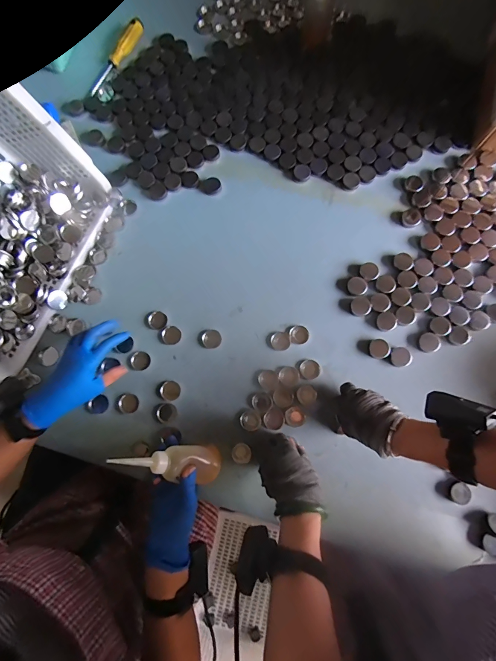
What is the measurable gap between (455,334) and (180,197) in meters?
0.57

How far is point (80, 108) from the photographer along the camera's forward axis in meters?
0.71

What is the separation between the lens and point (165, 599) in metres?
0.46

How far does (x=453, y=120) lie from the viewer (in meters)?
0.67

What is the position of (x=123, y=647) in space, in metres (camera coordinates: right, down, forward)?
(-0.157, 0.399, 0.425)

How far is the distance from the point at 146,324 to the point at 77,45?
0.64 metres

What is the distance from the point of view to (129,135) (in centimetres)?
69.1

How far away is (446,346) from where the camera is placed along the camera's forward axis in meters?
0.59

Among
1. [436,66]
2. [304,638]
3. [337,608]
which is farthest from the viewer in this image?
[436,66]

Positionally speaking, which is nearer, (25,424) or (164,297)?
(25,424)

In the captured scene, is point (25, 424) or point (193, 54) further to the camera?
point (193, 54)

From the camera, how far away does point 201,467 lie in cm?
49.9

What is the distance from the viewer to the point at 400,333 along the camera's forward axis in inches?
23.56

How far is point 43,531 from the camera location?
569 millimetres

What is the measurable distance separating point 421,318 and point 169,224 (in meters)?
0.50

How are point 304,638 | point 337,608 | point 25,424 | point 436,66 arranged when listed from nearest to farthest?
point 304,638 → point 337,608 → point 25,424 → point 436,66

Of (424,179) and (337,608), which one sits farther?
(424,179)

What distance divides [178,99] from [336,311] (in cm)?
54.7

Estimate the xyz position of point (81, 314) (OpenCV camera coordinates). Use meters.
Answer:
(-0.305, -0.029, 0.619)

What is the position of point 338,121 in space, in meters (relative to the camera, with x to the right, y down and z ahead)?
(0.182, -0.421, 0.682)

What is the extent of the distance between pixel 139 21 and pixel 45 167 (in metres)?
0.41

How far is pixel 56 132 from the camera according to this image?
53.4cm

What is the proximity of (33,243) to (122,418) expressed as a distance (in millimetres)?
357
